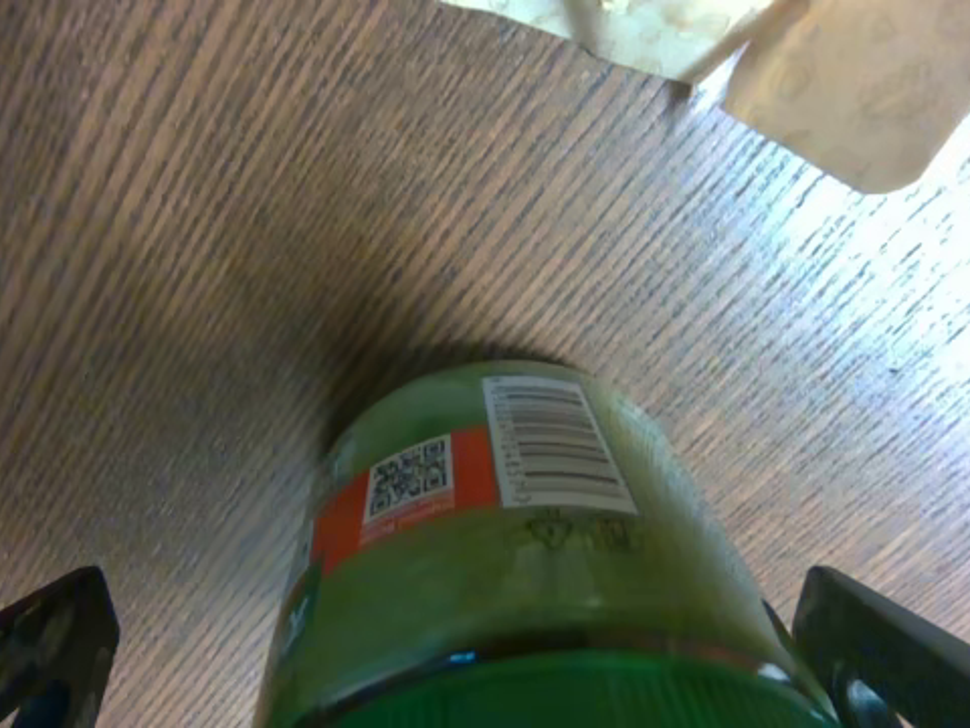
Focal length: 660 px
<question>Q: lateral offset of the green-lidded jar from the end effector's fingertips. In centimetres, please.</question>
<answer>0.6 cm right</answer>
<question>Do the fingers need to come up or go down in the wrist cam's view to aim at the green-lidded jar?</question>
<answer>up</answer>
